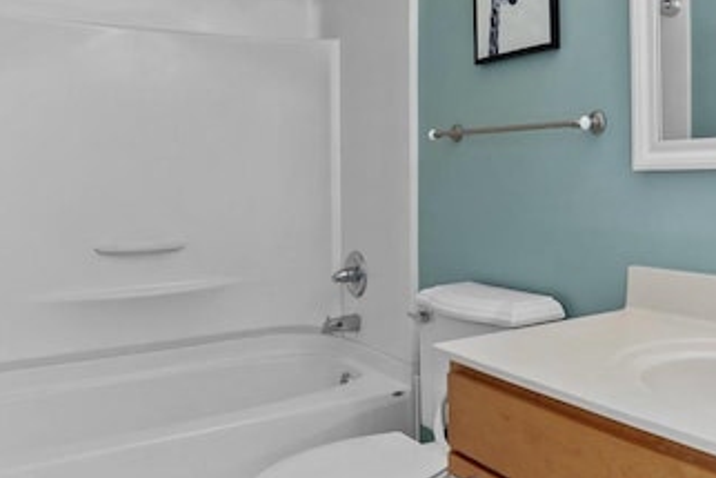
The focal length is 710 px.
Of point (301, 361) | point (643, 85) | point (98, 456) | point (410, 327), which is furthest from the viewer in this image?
point (301, 361)

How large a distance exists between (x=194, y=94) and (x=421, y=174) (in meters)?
0.95

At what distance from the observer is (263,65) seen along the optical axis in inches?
108

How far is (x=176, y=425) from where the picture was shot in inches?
81.0

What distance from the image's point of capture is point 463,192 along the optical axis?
205 centimetres

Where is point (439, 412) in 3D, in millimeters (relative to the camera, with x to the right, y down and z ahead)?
(221, 447, 1877)

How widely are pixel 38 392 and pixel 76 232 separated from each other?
1.68ft

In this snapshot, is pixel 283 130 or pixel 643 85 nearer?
pixel 643 85

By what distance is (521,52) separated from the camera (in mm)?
1750

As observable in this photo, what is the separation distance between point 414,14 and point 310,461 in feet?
4.50

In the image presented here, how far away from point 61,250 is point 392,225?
1.09m

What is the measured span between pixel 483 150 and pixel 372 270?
79 cm

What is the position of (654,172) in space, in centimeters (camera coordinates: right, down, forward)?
(63, -14, 141)

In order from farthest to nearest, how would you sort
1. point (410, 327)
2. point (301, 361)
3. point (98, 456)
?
point (301, 361) → point (410, 327) → point (98, 456)

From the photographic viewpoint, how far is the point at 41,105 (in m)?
2.48

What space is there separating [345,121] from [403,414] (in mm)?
1153

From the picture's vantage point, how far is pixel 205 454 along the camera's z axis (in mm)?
2004

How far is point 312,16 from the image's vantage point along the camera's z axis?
2960mm

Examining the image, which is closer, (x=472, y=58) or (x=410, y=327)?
(x=472, y=58)

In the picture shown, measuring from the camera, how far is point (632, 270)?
1.46 metres

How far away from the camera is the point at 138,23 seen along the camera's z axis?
108 inches

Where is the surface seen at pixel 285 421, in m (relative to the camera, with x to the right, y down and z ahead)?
(-0.19, 0.50, 2.08)

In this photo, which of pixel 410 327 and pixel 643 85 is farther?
pixel 410 327
